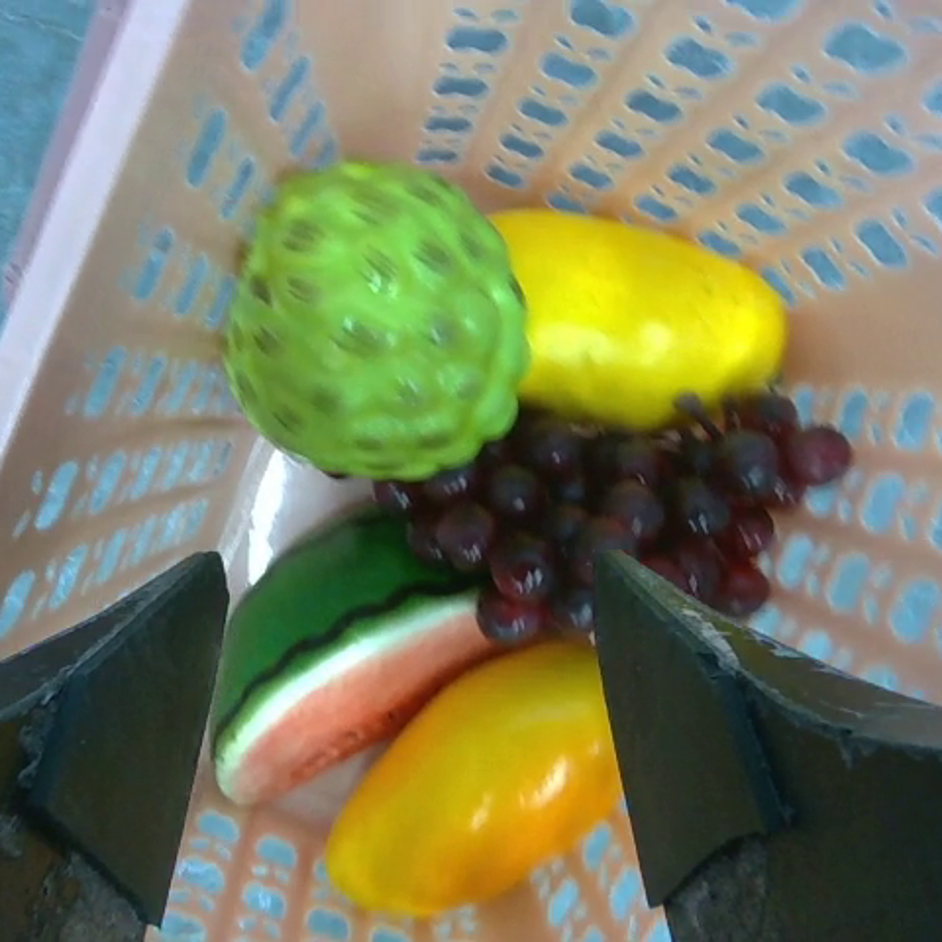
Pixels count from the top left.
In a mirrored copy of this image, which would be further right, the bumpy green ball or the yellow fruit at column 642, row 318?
The bumpy green ball
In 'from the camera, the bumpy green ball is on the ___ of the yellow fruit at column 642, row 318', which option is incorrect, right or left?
Right
